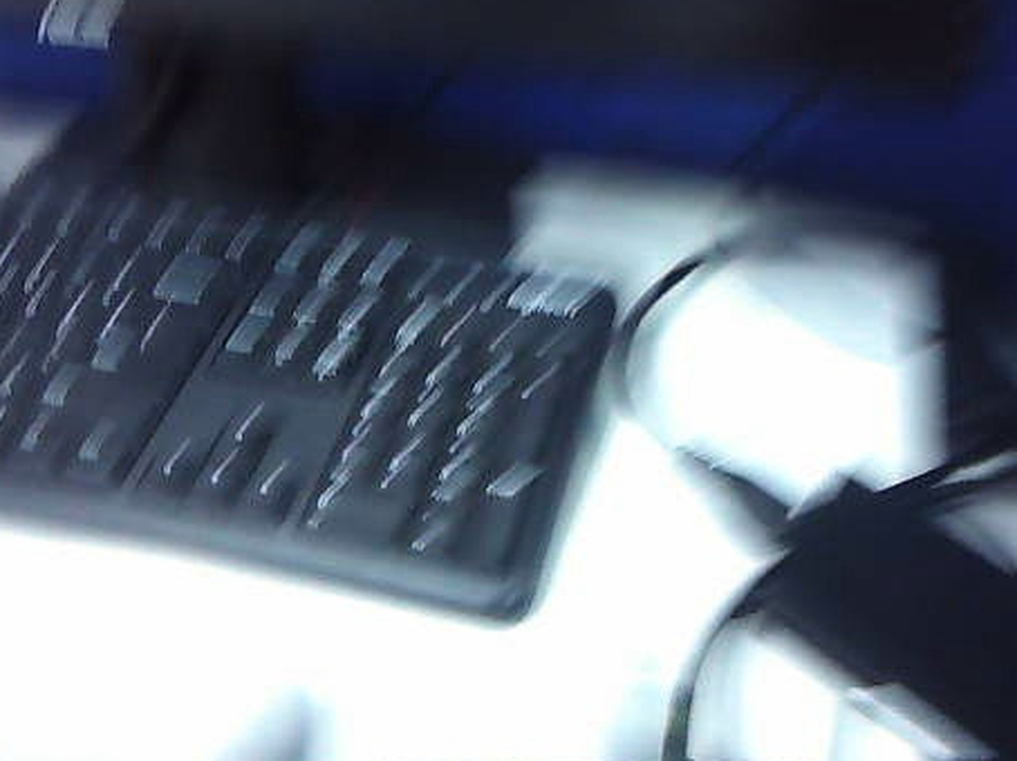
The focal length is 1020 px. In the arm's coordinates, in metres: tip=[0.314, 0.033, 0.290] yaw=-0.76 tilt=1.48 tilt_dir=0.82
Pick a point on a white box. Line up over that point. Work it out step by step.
White box: pixel (798, 363)
Going straight down, the gripper lands: below the image
Gap right in the image ≈ 0.095 m
Gap up in the image ≈ 0.275 m
Image right, in the arm's axes = (cos(yaw), sin(yaw)) = (cos(-0.76), sin(-0.76)) = (0.725, -0.689)
Image up, in the arm's axes = (-sin(yaw), cos(yaw)) = (0.689, 0.725)
Move = gap right * image right + gap up * image up = 0.095 * (0.725, -0.689) + 0.275 * (0.689, 0.725) = (0.258, 0.134) m
Target = tip + move = (0.314, 0.033) + (0.258, 0.134) = (0.572, 0.167) m
Length of the move = sqrt(0.258^2 + 0.134^2) = 0.291 m
Lined up already (within 0.02 m)? 0.291 >= 0.02, so no
